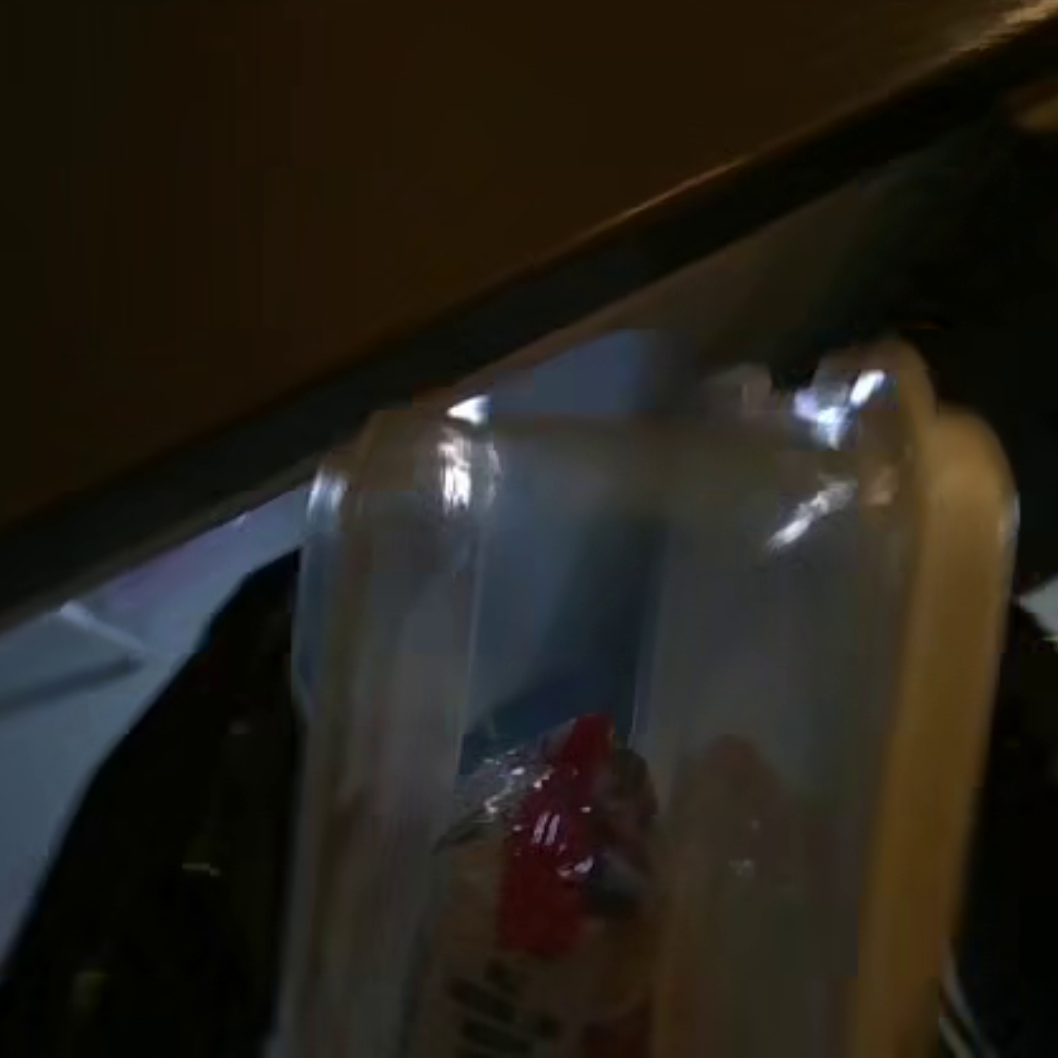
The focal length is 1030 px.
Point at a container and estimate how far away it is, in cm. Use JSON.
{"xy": [542, 823], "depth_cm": 8.2}
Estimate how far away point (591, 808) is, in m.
0.084
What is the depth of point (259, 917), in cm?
7.5
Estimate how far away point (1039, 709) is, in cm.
7.1
